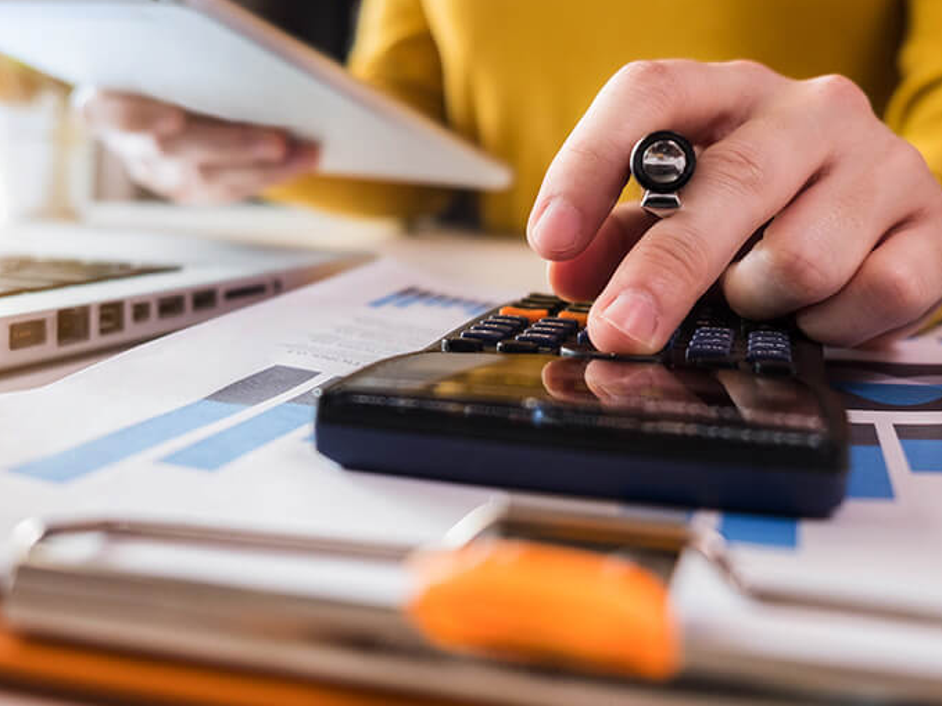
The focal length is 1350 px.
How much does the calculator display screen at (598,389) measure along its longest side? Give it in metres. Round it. roughly 0.08 metres
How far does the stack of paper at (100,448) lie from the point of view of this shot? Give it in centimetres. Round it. roughly 25 centimetres
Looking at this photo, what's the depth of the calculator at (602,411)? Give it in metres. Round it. roughly 0.23 metres
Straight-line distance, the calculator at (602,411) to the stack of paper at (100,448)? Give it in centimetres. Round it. roughly 9 centimetres
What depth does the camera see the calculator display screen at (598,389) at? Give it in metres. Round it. roughly 0.25 metres
